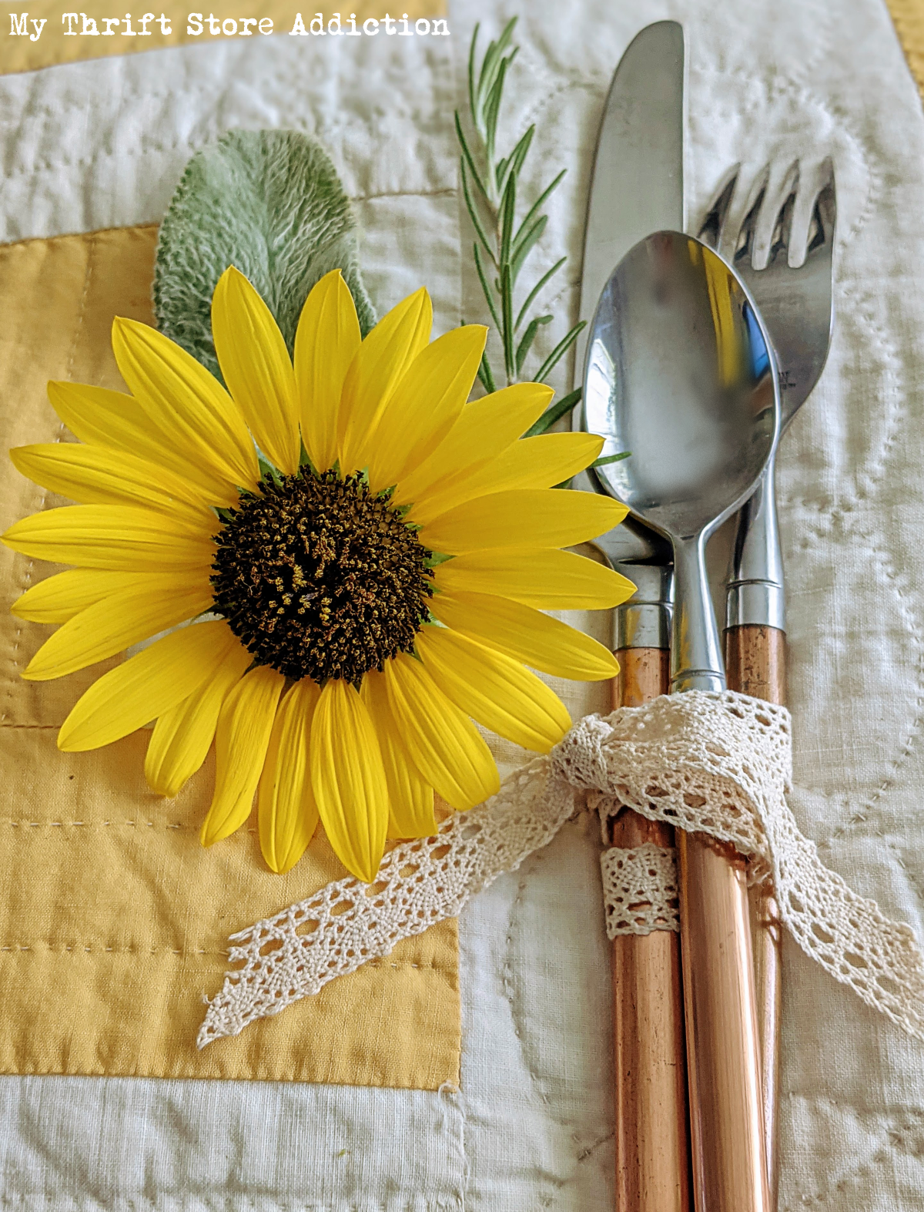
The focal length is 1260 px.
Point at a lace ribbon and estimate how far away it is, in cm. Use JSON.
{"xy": [640, 890], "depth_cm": 22.1}
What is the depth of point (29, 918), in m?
0.229
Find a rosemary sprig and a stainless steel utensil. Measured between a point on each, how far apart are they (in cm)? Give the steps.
Rosemary sprig: at (503, 228), depth: about 26.6 cm
Stainless steel utensil: at (758, 530), depth: about 24.2 cm
Difference in the image plane: about 8.1 cm
Depth difference = 26.6 - 24.2 = 2.4 cm
Total distance = sqrt(difference in the image plane^2 + depth difference^2) = sqrt(8.1^2 + 2.4^2) = 8.4 cm
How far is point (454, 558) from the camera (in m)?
0.214
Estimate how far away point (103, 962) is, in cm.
22.7
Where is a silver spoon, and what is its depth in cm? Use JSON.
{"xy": [682, 414], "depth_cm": 24.2}
